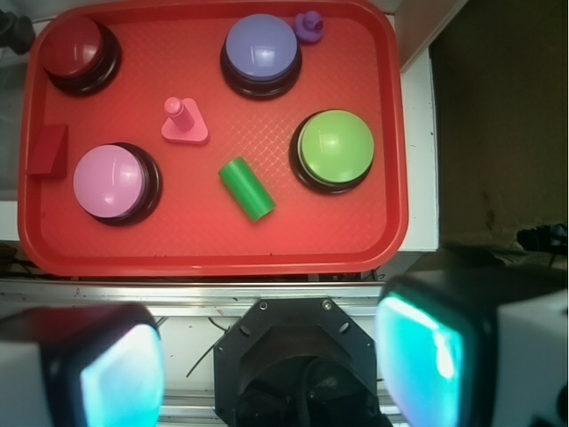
Query: Camera distance of the metal rail located at (204,294)? Tell me briefly.
Result: Roughly 0.285 m from the viewpoint.
Query: The green button located at (337,148) and the cylinder located at (246,188): distance? Tell me briefly.
Result: That's roughly 0.091 m.
Query: Is the surface at (310,154) more distant from the camera than 0.4 m? Yes or no?
Result: no
Query: Q: distance between the surface at (310,154) and the metal rail located at (204,294)? Tell me briefly.
Result: About 0.168 m apart.
Query: From this vantage point, how far off is the cylinder located at (246,188)? Tell me briefly.
Result: I'd estimate 0.274 m.
Query: Tell me the distance from the viewpoint to the green button located at (337,148). Tell me briefly.
Result: The depth is 0.267 m.
